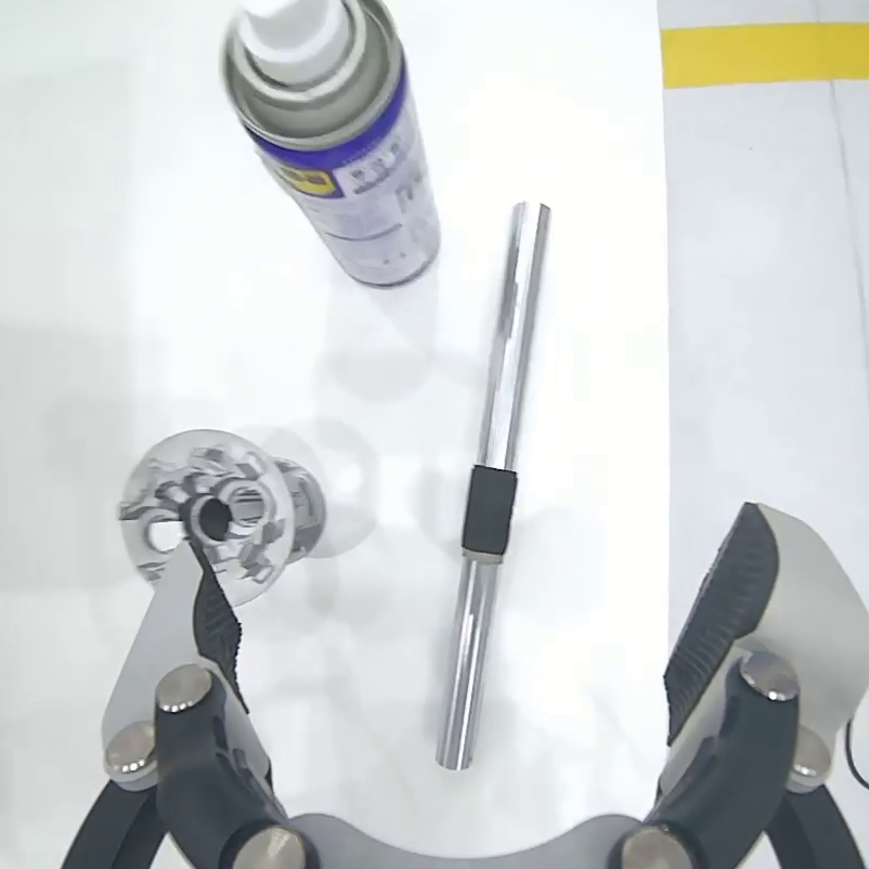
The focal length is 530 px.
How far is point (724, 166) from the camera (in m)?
0.774
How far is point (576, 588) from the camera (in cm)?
22.2
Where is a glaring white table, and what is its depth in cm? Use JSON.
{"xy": [7, 242], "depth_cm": 21.9}
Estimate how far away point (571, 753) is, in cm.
22.4
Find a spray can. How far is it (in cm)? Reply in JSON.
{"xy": [341, 133], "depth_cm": 12.4}
